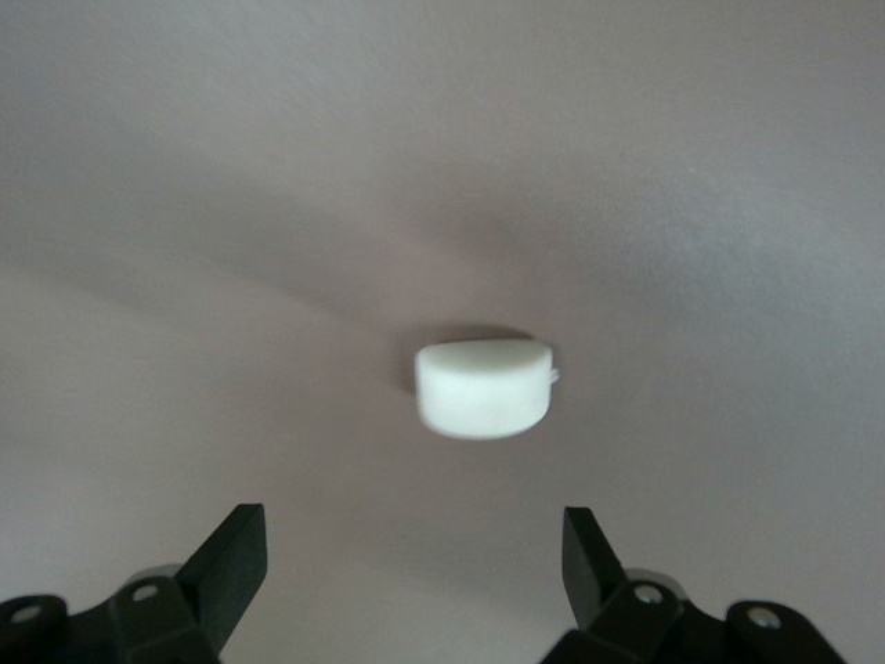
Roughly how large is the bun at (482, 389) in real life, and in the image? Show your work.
Physical size ≈ 6.5 cm
Edge pixels: (415, 393), (553, 385)
Size in the image = √((553 - 415)² + (393 - 385)²) = 138 px
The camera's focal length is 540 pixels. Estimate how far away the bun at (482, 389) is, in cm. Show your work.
Depth = focal length × physical size / size in the image = 540 × 6.5 / 138 = 25.4 cm
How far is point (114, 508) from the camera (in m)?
0.302
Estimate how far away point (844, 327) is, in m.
0.260
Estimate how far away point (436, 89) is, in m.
0.223
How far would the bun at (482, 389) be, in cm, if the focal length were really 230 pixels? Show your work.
Depth = focal length × physical size / size in the image = 230 × 6.5 / 138 = 10.8 cm
